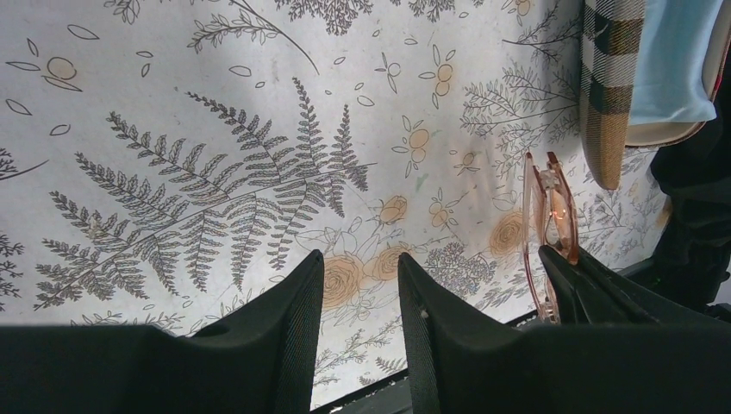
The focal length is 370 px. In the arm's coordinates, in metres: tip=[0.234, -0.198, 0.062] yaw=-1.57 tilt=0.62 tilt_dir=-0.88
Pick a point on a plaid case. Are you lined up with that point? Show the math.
Plaid case: pixel (613, 16)
Spot straight below the gripper: (310, 202)
Error right in the image ≈ 0.142 m
Error up in the image ≈ 0.086 m
Image right, in the arm's axes = (cos(yaw), sin(yaw)) = (cos(-1.57), sin(-1.57)) = (0.001, -1.000)
Image up, in the arm's axes = (-sin(yaw), cos(yaw)) = (1.000, 0.001)
Move = error right × image right + error up × image up = 0.142 × (0.001, -1.000) + 0.086 × (1.000, 0.001) = (0.086, -0.142) m
Goal = tip + move = (0.234, -0.198) + (0.086, -0.142) = (0.320, -0.340) m
Length of the move = √(0.086² + (-0.142)²) = 0.166 m
Lined up (within 0.02 m)? 0.166 ≥ 0.02, so no
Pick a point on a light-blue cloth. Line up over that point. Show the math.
Light-blue cloth: pixel (671, 99)
Spot straight below the gripper: (310, 202)
Error right in the image ≈ 0.244 m
Error up in the image ≈ 0.037 m
Image right, in the arm's axes = (cos(yaw), sin(yaw)) = (cos(-1.57), sin(-1.57)) = (0.001, -1.000)
Image up, in the arm's axes = (-sin(yaw), cos(yaw)) = (1.000, 0.001)
Move = error right × image right + error up × image up = 0.244 × (0.001, -1.000) + 0.037 × (1.000, 0.001) = (0.037, -0.244) m
Goal = tip + move = (0.234, -0.198) + (0.037, -0.244) = (0.271, -0.442) m
Length of the move = √(0.037² + (-0.244)²) = 0.247 m
Already lined up (within 0.02 m)? 0.247 ≥ 0.02, so no
